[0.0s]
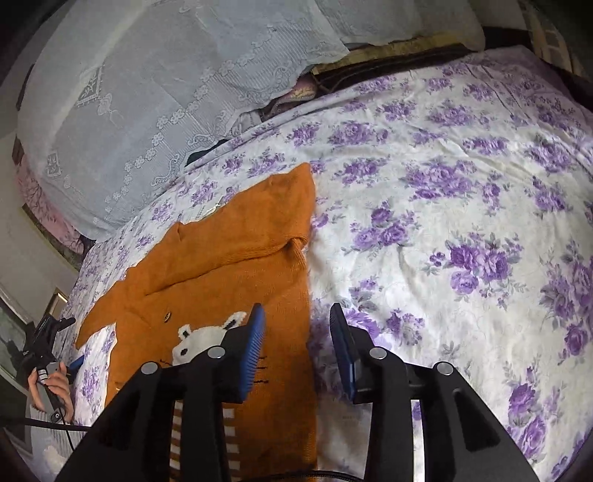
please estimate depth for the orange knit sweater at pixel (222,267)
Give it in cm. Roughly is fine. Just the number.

21

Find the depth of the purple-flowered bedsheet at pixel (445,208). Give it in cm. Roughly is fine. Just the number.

15

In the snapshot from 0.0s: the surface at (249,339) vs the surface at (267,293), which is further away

surface at (267,293)

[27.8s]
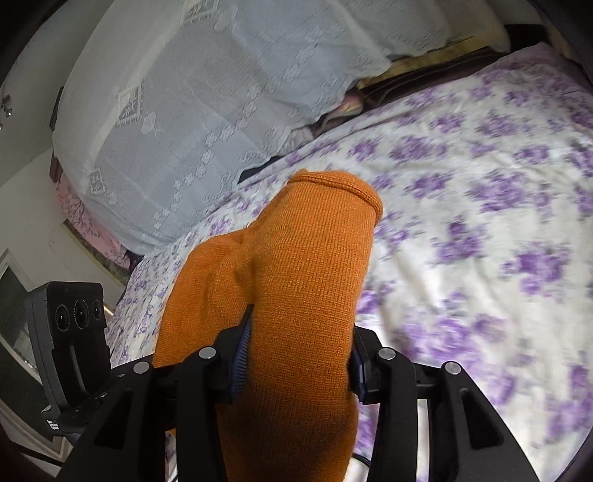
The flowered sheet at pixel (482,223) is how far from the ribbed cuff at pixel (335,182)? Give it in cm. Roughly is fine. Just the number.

13

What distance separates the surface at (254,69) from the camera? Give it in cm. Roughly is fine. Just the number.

46

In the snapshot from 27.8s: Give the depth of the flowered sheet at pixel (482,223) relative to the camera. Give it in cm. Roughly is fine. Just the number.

14

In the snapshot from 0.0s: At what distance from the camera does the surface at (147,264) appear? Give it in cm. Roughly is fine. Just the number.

32

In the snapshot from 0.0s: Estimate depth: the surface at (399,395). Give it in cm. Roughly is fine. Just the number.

5

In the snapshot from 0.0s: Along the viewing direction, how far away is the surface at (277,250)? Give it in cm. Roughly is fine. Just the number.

19

